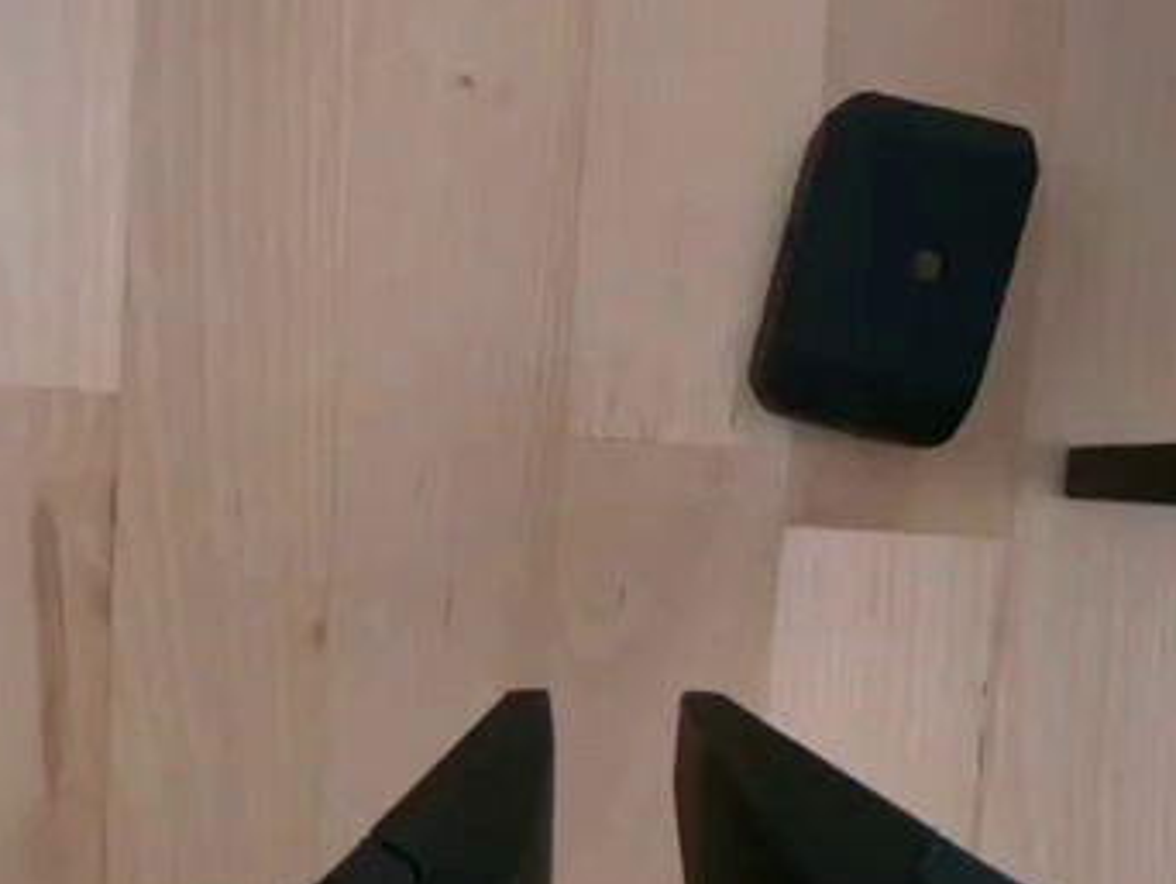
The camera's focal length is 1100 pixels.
How wide is the black block, for grasping purposes in centimetres?

about 4.2 centimetres

Can you estimate how long the black block is in centimetres?

about 6.2 centimetres

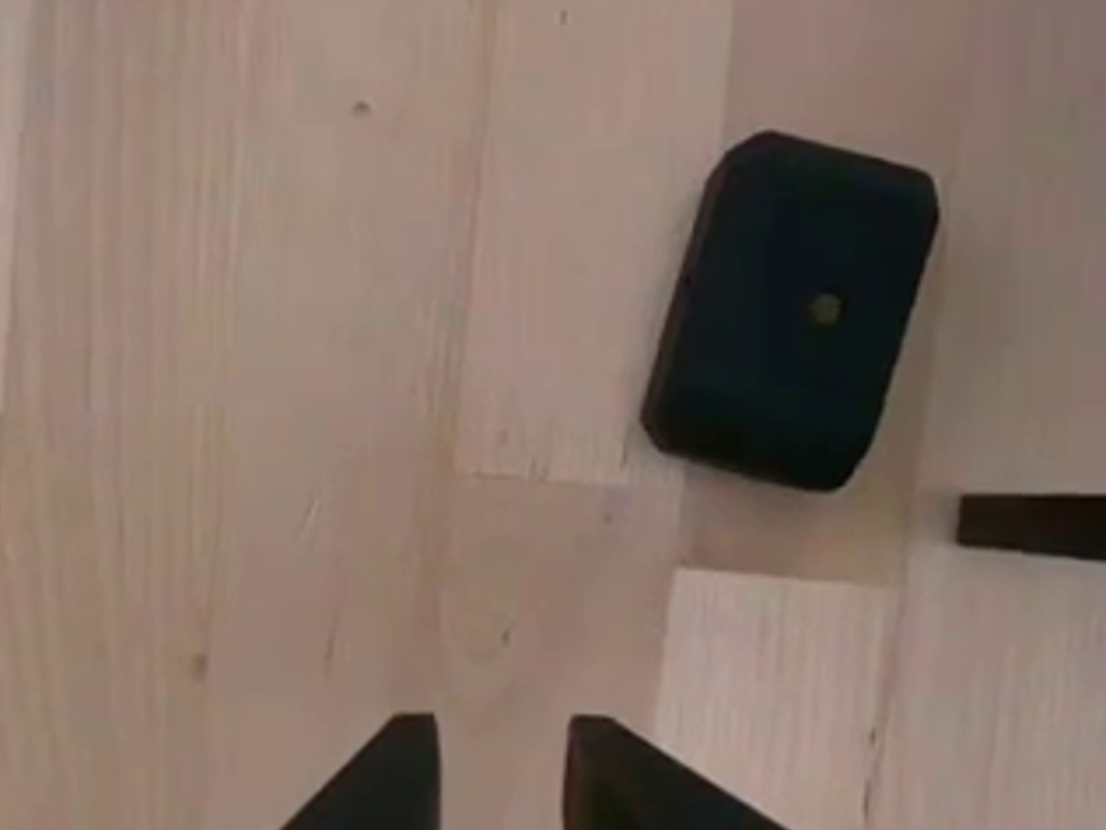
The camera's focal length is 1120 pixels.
How wide is the small black block, for grasping purposes in centimetres?

about 4.3 centimetres

Can you estimate how long the small black block is in centimetres?

about 6.3 centimetres

